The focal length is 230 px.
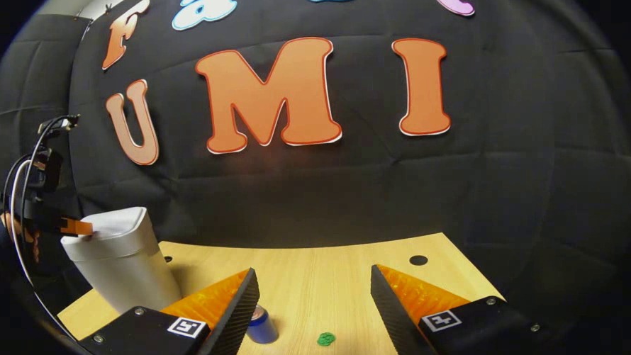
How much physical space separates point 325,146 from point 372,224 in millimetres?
297

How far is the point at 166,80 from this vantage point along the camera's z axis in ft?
1.62

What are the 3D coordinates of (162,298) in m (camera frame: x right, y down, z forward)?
(-0.310, 0.291, 0.325)

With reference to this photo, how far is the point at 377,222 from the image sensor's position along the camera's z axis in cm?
63.8

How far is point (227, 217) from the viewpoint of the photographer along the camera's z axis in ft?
2.13

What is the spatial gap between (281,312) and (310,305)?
0.07 meters

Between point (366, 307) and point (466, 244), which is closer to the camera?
point (366, 307)

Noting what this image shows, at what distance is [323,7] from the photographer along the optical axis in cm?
42.4

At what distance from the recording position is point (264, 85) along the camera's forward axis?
1.584 feet

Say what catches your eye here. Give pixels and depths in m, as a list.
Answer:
- can (261, 327): 0.296 m
- desk (305, 263): 0.610 m

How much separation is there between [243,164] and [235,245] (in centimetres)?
33.7

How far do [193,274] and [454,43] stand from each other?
105.8 centimetres

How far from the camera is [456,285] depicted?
16.00 inches

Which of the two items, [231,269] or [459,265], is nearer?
[459,265]

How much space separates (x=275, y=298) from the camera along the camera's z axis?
466mm

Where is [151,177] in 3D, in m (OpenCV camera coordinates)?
(-0.539, 0.005, 0.606)

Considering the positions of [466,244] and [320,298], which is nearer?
[320,298]

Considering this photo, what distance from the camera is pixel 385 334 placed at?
325 millimetres
